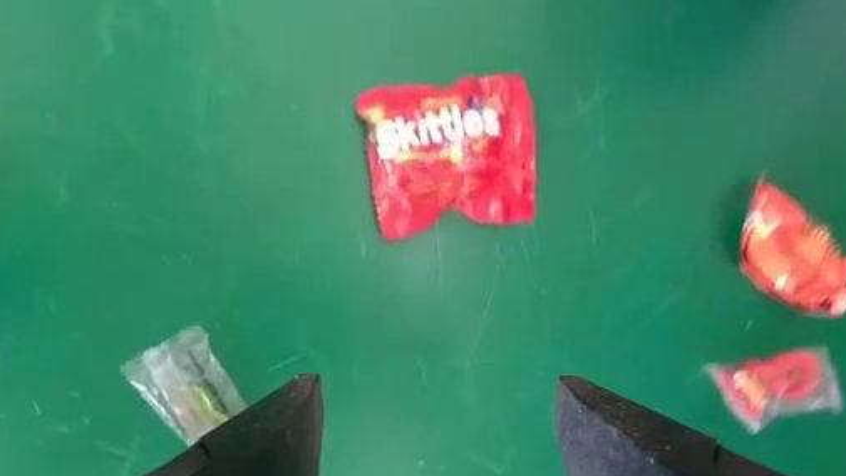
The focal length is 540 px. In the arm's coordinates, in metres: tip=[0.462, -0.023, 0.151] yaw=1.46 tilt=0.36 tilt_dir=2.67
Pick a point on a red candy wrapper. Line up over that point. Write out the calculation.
Red candy wrapper: at (451, 136)
Spot straight below the gripper: (374, 340)
Offset right in the image: about 0.034 m
Offset up in the image: about 0.092 m
Image right, in the arm's axes = (cos(yaw), sin(yaw)) = (cos(1.46), sin(1.46)) = (0.111, 0.994)
Image up, in the arm's axes = (-sin(yaw), cos(yaw)) = (-0.994, 0.111)
Move = offset right * image right + offset up * image up = 0.034 * (0.111, 0.994) + 0.092 * (-0.994, 0.111) = (-0.088, 0.044) m
New position = tip + move = (0.462, -0.023) + (-0.088, 0.044) = (0.374, 0.021) m
Length of the move = sqrt((-0.088)^2 + 0.044^2) = 0.098 m
Lined up before the move (within 0.02 m)? 0.098 >= 0.02, so no
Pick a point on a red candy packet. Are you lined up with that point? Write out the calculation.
Red candy packet: at (783, 384)
Spot straight below the gripper: (374, 340)
Offset right in the image: about 0.211 m
Offset up in the image: about -0.026 m
Image right, in the arm's axes = (cos(yaw), sin(yaw)) = (cos(1.46), sin(1.46)) = (0.111, 0.994)
Image up, in the arm's axes = (-sin(yaw), cos(yaw)) = (-0.994, 0.111)
Move = offset right * image right + offset up * image up = 0.211 * (0.111, 0.994) + (-0.026) * (-0.994, 0.111) = (0.049, 0.207) m
New position = tip + move = (0.462, -0.023) + (0.049, 0.207) = (0.511, 0.184) m
Length of the move = sqrt(0.049^2 + 0.207^2) = 0.213 m
Lined up (within 0.02 m)? 0.213 >= 0.02, so no
